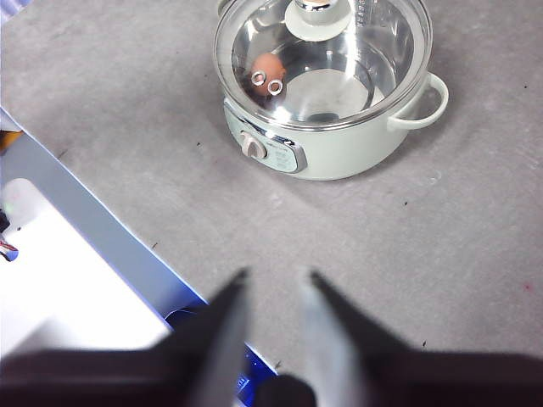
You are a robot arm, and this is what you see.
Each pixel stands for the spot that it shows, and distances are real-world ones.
Question: distance between point (68, 318) and point (8, 29)? Roughly is fine.
Answer: Around 0.57 m.

Question: Does this frame include the pot?
Answer: Yes

Question: What's the depth of point (365, 13) in this frame? Roughly is fine.
Answer: Roughly 0.47 m from the viewpoint.

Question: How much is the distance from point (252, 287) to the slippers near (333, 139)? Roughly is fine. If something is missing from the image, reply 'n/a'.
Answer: n/a

